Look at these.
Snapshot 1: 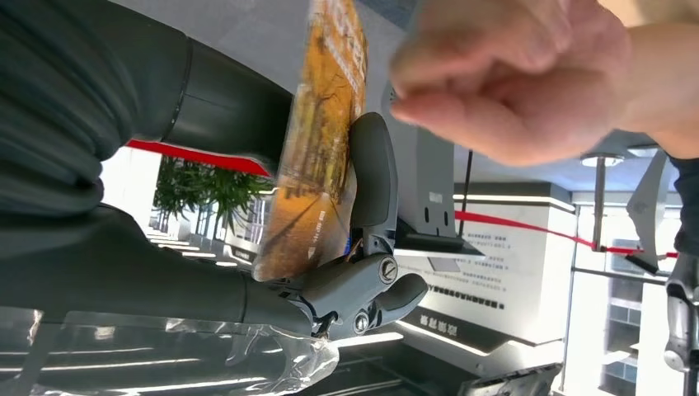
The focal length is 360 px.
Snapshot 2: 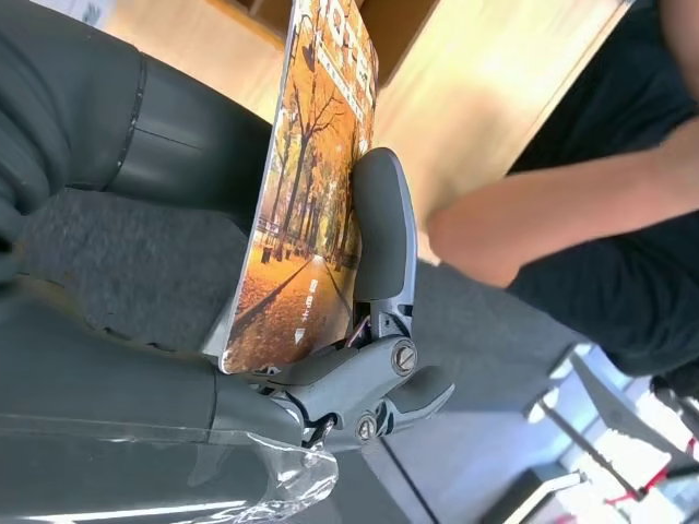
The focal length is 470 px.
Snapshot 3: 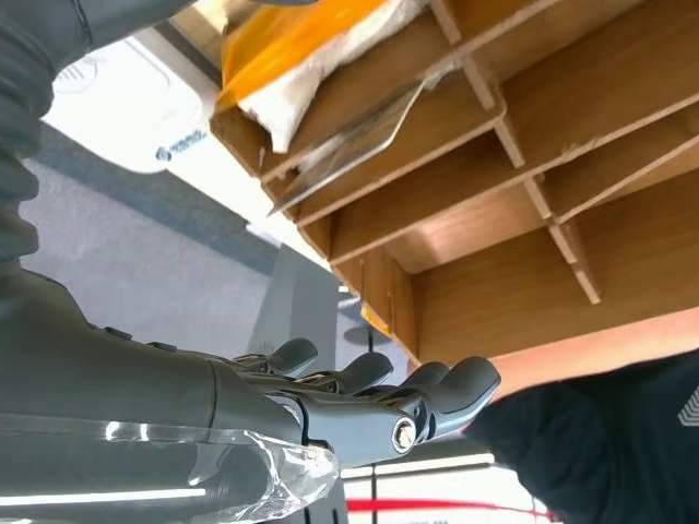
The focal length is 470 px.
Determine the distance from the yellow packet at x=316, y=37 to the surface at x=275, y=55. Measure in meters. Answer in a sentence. I'd say 0.02 meters.
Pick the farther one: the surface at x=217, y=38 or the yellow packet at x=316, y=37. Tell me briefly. Looks like the surface at x=217, y=38.
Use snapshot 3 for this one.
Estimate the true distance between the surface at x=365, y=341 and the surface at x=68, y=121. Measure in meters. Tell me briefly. Around 2.81 meters, point to point.
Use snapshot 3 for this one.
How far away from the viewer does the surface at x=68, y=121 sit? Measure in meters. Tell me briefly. 0.24 meters or so.
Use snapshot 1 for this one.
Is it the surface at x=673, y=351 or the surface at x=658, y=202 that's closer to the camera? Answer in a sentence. It looks like the surface at x=673, y=351 is nearer.
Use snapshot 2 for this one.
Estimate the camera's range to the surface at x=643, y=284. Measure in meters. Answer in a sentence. It's about 0.57 meters away.
